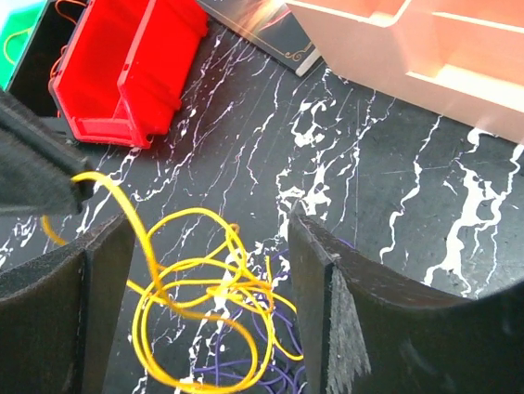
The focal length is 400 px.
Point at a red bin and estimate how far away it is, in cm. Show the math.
Pixel: (101, 71)
Endpoints: (76, 27), (186, 76)
Apparent span = √((186 − 76)² + (76 − 27)²) = 120 px
Real span ≈ 13.4 cm
Distance = focal length × real span ÷ apparent span = 400 × 13.4 ÷ 120 = 44.7 cm
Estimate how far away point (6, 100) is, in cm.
12.3
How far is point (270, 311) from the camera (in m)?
0.283
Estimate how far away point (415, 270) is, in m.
0.241
